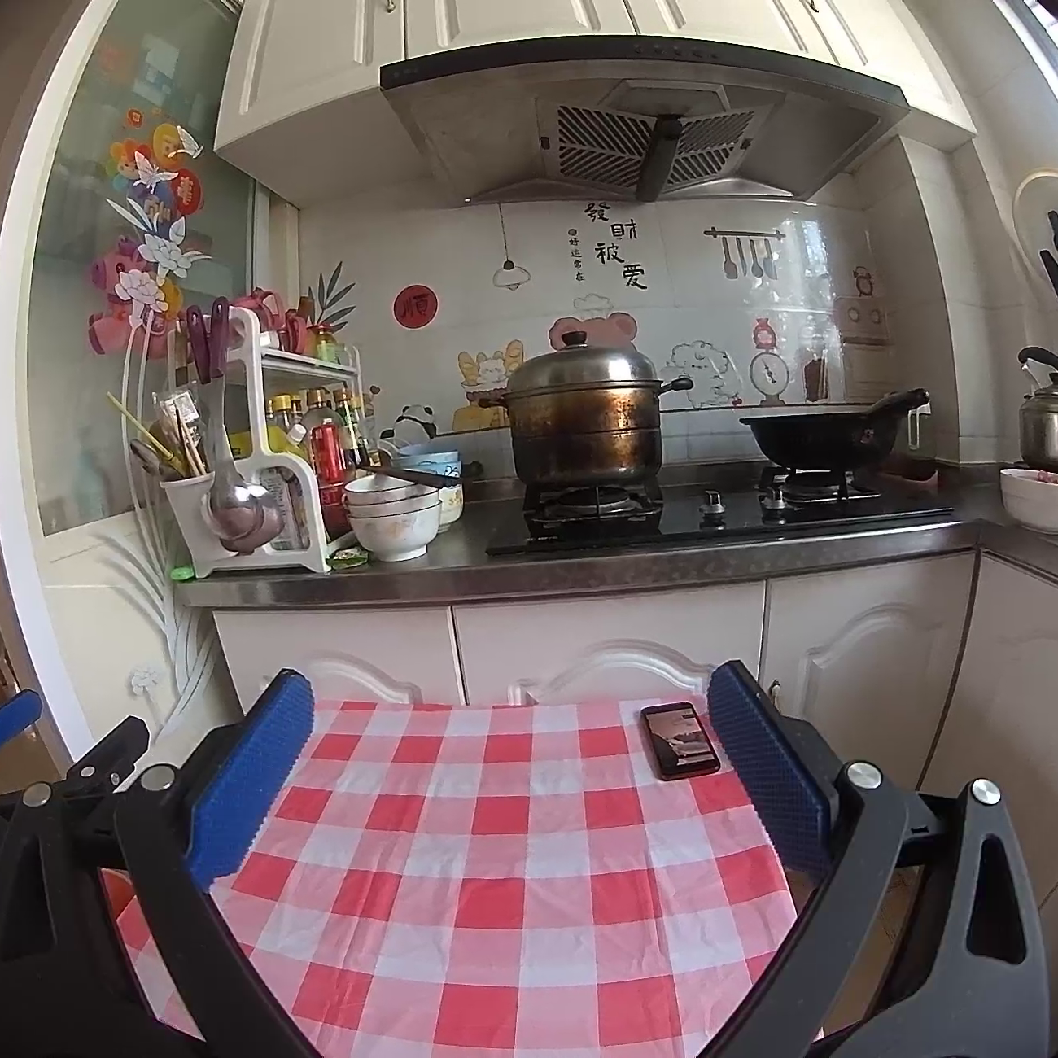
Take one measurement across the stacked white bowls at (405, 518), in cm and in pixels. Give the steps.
Actual size ≈ 12.0 cm
Edge pixels: (350, 518), (439, 518)
Apparent size = 439 - 350 = 89 px
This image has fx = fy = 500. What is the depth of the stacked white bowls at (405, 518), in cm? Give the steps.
Depth = focal length × actual size / apparent size = 500 × 12.0 / 89 = 67.4 cm
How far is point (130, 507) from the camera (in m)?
0.618
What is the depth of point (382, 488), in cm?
67.5
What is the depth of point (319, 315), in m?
1.082
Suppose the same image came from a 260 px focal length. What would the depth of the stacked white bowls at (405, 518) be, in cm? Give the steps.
Depth = focal length × actual size / apparent size = 260 × 12.0 / 89 = 35.1 cm
